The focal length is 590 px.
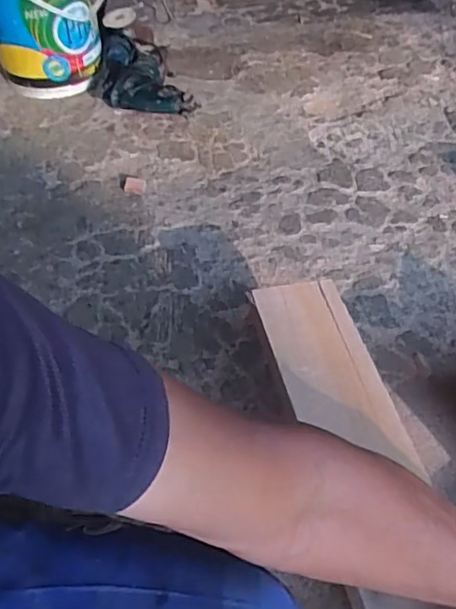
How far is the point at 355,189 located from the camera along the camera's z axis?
1.268m

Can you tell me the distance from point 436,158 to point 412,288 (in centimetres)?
43.7

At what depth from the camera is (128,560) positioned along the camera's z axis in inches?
16.97

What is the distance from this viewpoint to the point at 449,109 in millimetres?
1503

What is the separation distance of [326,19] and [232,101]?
0.573 metres

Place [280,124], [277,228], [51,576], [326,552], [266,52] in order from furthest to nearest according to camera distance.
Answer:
[266,52] → [280,124] → [277,228] → [51,576] → [326,552]

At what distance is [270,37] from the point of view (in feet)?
5.675

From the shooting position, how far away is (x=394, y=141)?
1.392 metres

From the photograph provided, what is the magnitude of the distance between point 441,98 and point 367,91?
19.2 centimetres

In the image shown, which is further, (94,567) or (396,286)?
(396,286)

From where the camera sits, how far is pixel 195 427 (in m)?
0.297

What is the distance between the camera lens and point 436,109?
1493mm

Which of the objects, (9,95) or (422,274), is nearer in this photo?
(422,274)

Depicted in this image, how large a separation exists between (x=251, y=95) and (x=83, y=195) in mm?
562

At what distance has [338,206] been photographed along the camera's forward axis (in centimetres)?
123.1

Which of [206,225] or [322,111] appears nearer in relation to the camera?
[206,225]

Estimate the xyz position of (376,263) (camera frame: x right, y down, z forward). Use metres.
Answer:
(0.282, -0.078, 1.112)

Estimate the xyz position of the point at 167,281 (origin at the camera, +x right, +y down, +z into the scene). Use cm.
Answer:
(-11.0, -4.3, 108.2)

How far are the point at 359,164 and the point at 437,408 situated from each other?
67.2 centimetres

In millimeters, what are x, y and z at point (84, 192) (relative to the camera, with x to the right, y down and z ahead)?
(-314, -246, 1286)

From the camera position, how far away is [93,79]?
1.526 metres

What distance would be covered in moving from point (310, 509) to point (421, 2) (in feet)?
6.748

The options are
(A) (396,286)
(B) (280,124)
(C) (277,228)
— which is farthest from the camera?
(B) (280,124)
